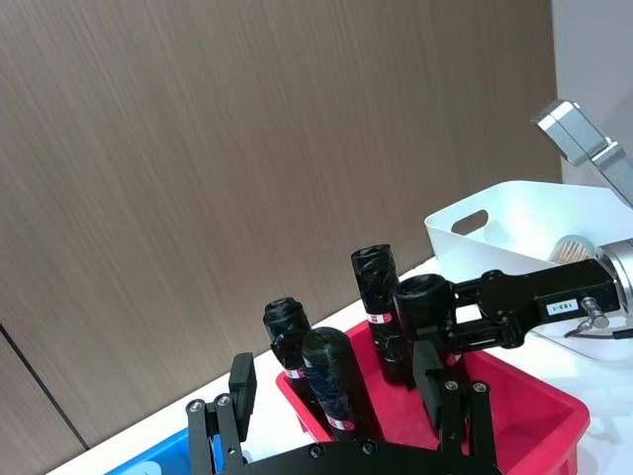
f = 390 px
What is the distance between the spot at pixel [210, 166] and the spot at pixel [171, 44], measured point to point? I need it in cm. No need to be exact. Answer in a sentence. The spot at pixel [171, 44] lies at a distance from the spot at pixel [210, 166] of about 15 centimetres.
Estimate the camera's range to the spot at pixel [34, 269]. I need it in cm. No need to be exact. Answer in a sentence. The range from the camera to the spot at pixel [34, 269] is 45 centimetres.
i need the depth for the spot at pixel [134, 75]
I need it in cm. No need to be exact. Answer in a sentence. Along the camera's viewing axis, the spot at pixel [134, 75] is 46 centimetres out.
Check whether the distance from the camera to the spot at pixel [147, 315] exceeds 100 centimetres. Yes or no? No.
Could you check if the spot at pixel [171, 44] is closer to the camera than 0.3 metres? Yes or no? No.
